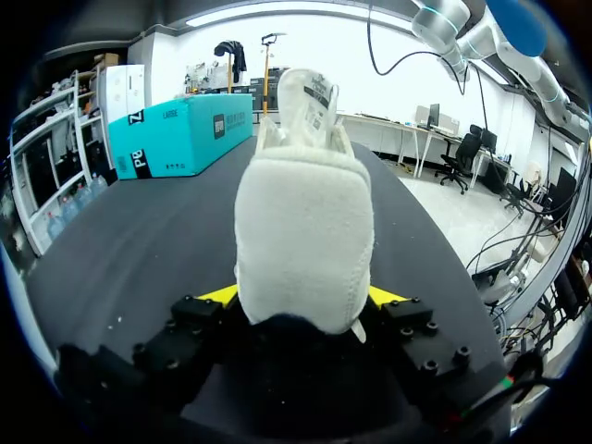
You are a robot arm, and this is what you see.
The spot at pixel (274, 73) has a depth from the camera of 2.1 meters.
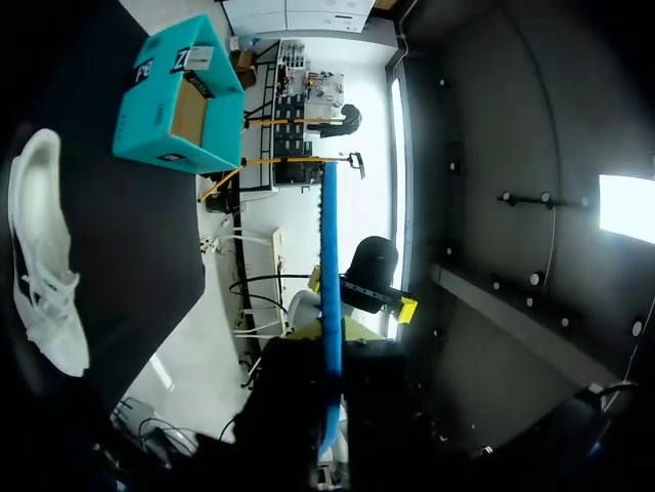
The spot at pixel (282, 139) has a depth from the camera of 2.5 meters.
